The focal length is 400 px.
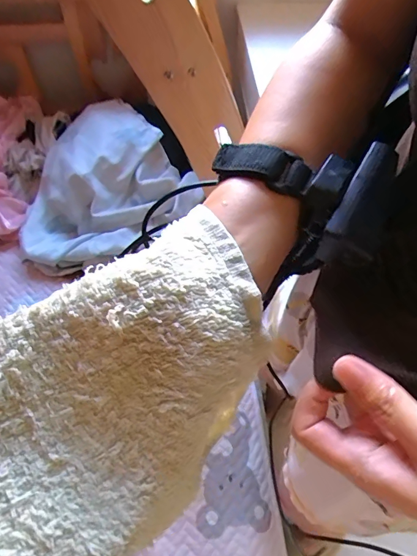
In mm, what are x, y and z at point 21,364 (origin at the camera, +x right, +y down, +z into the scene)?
(-90, 41, 192)

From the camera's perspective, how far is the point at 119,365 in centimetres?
19.2

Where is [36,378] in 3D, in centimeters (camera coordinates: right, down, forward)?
(-8.2, 4.8, 19.1)

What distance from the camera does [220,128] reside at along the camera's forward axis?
0.61 m

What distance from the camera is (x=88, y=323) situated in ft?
0.62

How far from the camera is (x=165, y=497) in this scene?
0.19m

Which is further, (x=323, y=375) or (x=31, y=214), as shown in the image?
(x=31, y=214)

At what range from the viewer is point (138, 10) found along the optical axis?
0.76 m

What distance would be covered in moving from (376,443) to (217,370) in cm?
8.4

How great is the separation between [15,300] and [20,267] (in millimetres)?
80

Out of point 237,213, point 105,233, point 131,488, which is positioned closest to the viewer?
point 131,488

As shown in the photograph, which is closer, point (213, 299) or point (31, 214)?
point (213, 299)

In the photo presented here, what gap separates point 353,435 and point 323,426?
1.5 cm

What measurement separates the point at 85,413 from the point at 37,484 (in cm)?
3.5

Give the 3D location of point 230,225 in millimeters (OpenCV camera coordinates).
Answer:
(12, -29, 219)

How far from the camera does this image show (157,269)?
19.5cm

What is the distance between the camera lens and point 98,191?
890 millimetres

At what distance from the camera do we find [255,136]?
24.8 centimetres

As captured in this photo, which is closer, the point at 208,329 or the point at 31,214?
the point at 208,329

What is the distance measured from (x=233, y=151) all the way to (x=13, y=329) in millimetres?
158

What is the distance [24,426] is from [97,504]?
0.05 m

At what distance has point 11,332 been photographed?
196 millimetres

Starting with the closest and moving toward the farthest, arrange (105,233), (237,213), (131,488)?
(131,488) → (237,213) → (105,233)
